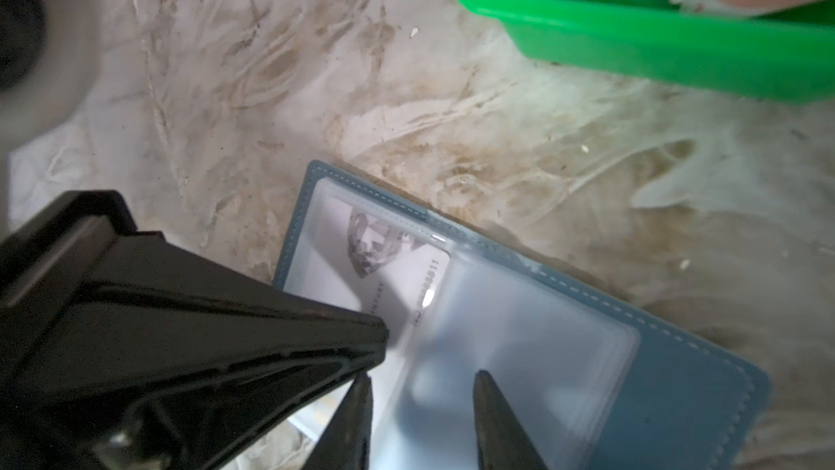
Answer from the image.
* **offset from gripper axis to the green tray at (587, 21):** 0.032 metres to the right; 0.092 metres up.
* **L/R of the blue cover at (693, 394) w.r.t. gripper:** Right.
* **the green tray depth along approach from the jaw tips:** 0.009 metres.
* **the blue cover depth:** 0.083 metres.
